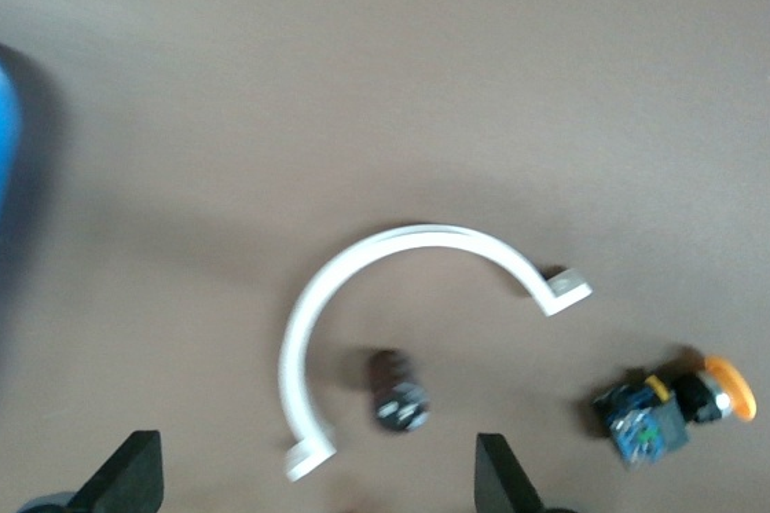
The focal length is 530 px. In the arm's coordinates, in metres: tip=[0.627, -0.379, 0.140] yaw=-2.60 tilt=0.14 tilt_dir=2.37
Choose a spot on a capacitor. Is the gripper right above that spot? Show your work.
Capacitor: at (399, 392)
Where the gripper would land: (325, 311)
Error right in the image ≈ 0.038 m
Error up in the image ≈ -0.031 m
Image right, in the arm's axes = (cos(yaw), sin(yaw)) = (cos(-2.60), sin(-2.60)) = (-0.857, -0.516)
Image up, in the arm's axes = (-sin(yaw), cos(yaw)) = (0.516, -0.857)
Move = error right · image right + error up · image up = 0.038 · (-0.857, -0.516) + (-0.031) · (0.516, -0.857) = (-0.049, 0.007) m
New position = tip + move = (0.627, -0.379) + (-0.049, 0.007) = (0.578, -0.372) m
Length of the move = √((-0.049)² + 0.007²) = 0.049 m
Lined up (within 0.02 m)? 0.049 ≥ 0.02, so no
